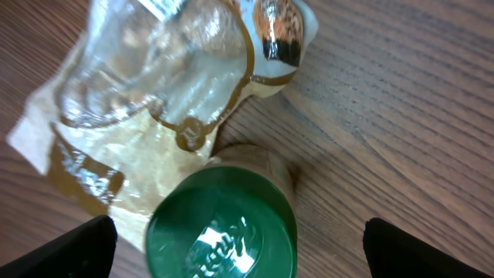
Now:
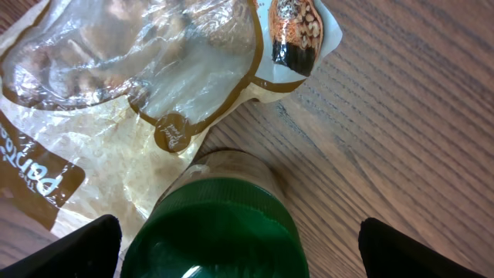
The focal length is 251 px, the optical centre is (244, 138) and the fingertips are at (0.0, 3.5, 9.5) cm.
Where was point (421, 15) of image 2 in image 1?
out of view
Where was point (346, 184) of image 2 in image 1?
[358, 164]
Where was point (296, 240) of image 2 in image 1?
[286, 215]
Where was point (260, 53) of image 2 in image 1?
[252, 54]
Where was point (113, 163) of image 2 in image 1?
[146, 165]
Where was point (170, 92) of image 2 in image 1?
[183, 100]
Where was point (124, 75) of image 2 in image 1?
[144, 91]
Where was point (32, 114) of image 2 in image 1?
[80, 133]
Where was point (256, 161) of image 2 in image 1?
[261, 150]
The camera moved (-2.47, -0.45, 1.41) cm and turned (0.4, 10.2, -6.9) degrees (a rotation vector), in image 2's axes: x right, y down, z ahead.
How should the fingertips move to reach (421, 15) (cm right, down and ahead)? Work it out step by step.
Match in image 1: out of view, so can't triangulate
Estimated depth ≈ 15.3 cm
Right of the camera = (x - centre x) × depth / focal length = (421 - 244) × 15.3 / 251 = 10.8 cm
Down from the camera = (y - centre y) × depth / focal length = (15 - 138) × 15.3 / 251 = -7.5 cm
Offset = (right, down, depth) - fingertips = (10.8, -7.5, 15.3) - (0.0, 3.5, 9.5) = (10.8, -11.0, 5.8) cm
Between the fingers? no
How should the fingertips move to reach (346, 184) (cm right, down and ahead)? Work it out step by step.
Match in image 1: (358, 164)
Lens distortion: small
With the camera's turn undone = (358, 164) rotated by (-0.4, -10.2, 6.9) degrees = (304, 174)
Disparity in x = 304 - 346 = -42 px
Pixels from centre = 304 - 244 = 60 px
Depth = (focal length × move right - pixels from centre × move ahead) / disparity = (251 × (-2.47) - 60 × 1.41) / (-42) = (-619.97 - 84.6) / (-42) = -704.57 / (-42) = 16.8 cm
Right of the camera = (x - centre x) × depth / focal length = (346 - 244) × 16.8 / 251 = 6.8 cm
Down from the camera = (y - centre y) × depth / focal length = (184 - 138) × 16.8 / 251 = 3.1 cm
Offset = (right, down, depth) - fingertips = (6.8, 3.1, 16.8) - (0.0, 3.5, 9.5) = (6.8, -0.4, 7.3) cm
Between the fingers? no
